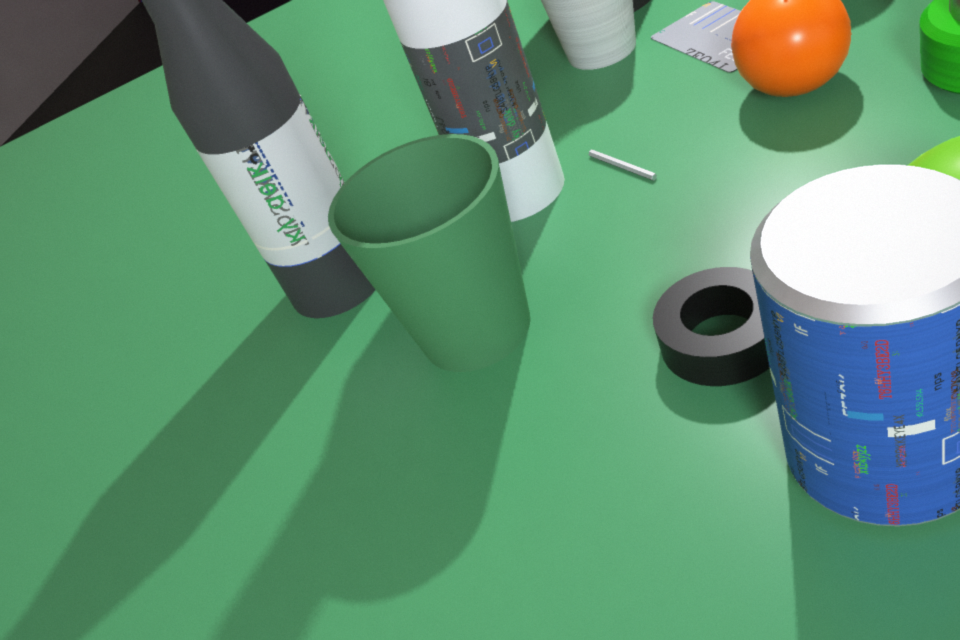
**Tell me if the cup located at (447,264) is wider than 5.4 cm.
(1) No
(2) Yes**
2

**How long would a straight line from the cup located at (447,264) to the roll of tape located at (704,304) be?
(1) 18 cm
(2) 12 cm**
2

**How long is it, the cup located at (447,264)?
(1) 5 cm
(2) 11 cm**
2

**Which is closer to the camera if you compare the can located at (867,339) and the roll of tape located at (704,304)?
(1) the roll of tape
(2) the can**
2

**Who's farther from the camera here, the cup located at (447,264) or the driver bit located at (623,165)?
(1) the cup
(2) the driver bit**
2

